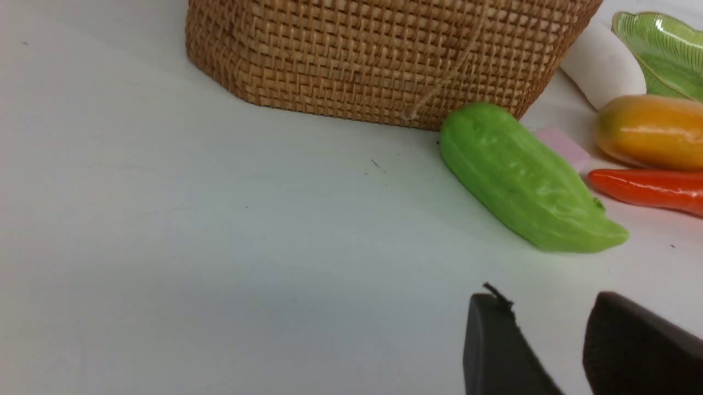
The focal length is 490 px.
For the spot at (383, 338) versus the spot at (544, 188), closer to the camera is the spot at (383, 338).
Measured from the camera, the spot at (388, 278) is 25 cm away.
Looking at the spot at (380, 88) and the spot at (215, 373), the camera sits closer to the spot at (215, 373).
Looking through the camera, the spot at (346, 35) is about 29 cm away.
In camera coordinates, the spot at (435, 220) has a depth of 29 cm.
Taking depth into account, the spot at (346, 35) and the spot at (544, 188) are 14 cm apart.
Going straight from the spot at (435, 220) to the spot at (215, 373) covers 16 cm.
